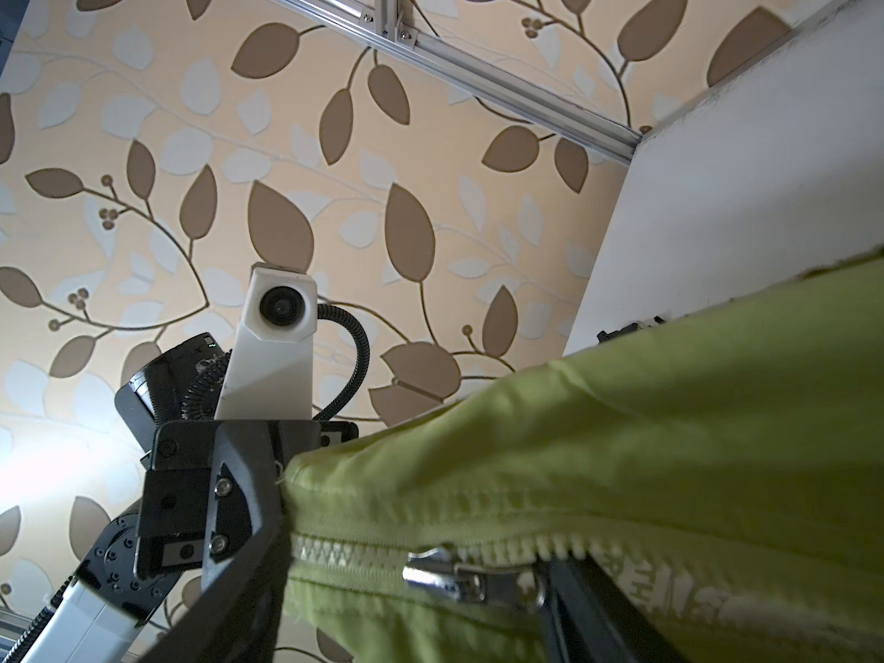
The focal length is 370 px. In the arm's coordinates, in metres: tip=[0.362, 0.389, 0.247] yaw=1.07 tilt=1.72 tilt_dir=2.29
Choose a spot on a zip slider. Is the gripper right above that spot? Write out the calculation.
Zip slider: pixel (465, 575)
Going straight down, the gripper lands at: (407, 534)
Gap right in the picture ≈ 0.003 m
Gap up in the picture ≈ -0.010 m
Picture right, in the arm's axes = (cos(yaw), sin(yaw)) = (cos(1.07), sin(1.07)) = (0.480, 0.877)
Picture up, in the arm's axes = (-sin(yaw), cos(yaw)) = (-0.877, 0.480)
Move = gap right × picture right + gap up × picture up = 0.003 × (0.480, 0.877) + (-0.010) × (-0.877, 0.480) = (0.010, -0.002) m
Target = tip + move = (0.362, 0.389) + (0.010, -0.002) = (0.372, 0.387) m
Distance to move = √(0.010² + (-0.002)²) = 0.010 m
Lined up (within 0.02 m)? 0.010 < 0.02, so yes
